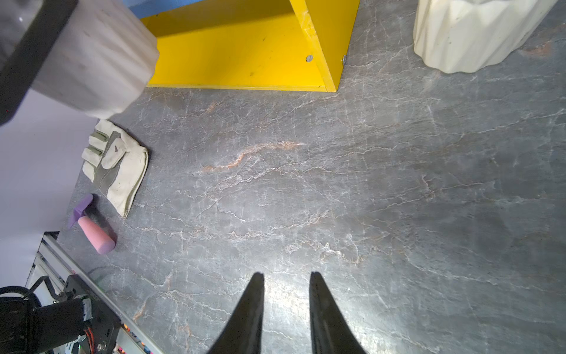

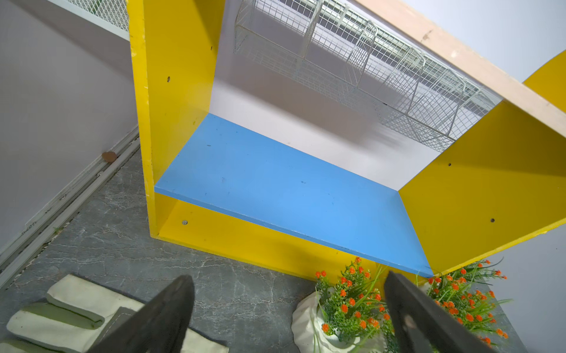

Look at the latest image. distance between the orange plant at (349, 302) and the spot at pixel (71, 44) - 0.54m
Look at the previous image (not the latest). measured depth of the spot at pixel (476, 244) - 0.16m
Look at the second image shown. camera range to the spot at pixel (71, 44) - 0.30m
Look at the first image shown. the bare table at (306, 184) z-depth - 0.23m
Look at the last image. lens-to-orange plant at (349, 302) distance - 0.26m
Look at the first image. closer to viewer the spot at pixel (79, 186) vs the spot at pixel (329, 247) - the spot at pixel (329, 247)
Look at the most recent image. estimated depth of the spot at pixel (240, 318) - 0.33m
